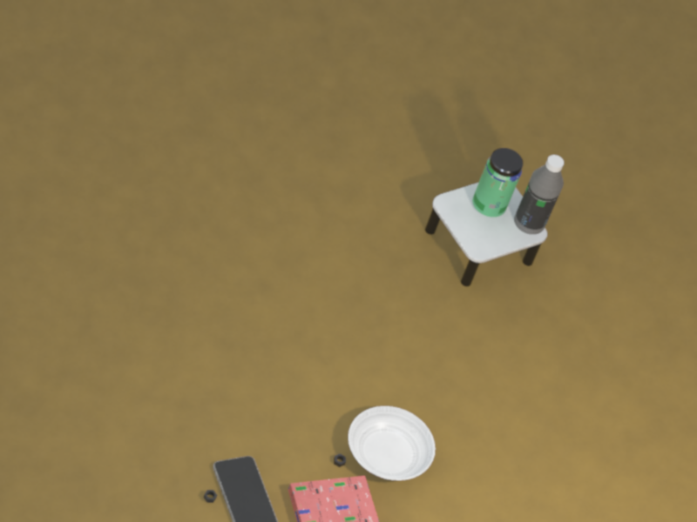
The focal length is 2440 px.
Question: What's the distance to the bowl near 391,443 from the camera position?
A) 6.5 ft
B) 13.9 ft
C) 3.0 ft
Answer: B

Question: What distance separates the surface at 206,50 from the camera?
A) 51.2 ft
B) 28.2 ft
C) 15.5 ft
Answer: C

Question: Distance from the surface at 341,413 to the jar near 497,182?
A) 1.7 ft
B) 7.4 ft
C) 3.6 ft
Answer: A

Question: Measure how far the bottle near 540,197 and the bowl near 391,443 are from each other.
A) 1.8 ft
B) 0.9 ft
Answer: A

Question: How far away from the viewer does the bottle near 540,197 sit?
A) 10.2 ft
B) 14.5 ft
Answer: B

